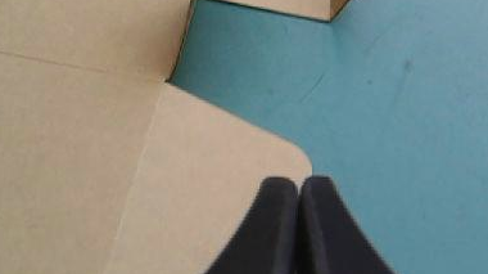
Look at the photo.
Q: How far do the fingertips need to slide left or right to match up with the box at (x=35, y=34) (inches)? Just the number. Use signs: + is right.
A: -6.6
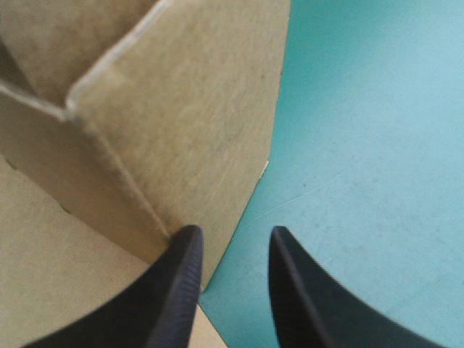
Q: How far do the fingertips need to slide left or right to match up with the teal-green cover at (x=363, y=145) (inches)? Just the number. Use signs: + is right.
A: 3.6
